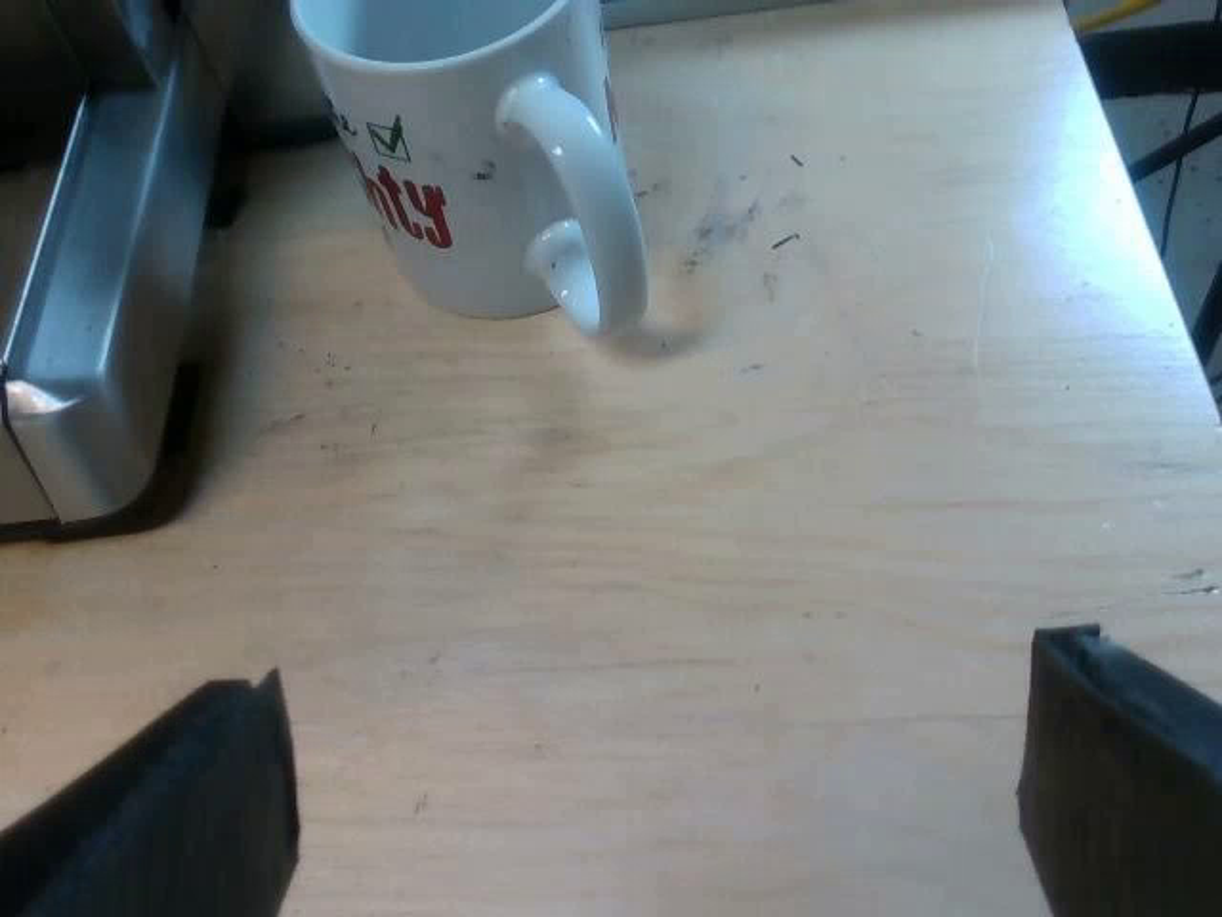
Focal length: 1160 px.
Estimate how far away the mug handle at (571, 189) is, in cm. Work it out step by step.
Real size ~ 7.0 cm
Endpoints: (548, 75), (601, 336)
Apparent size = sqrt((601 - 548)**2 + (336 - 75)**2) = 266 px
Depth = focal length * real size / apparent size = 1160 * 7.0 / 266 = 30.5 cm
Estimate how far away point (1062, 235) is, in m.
0.363
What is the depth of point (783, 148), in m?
0.400
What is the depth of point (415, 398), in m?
0.358
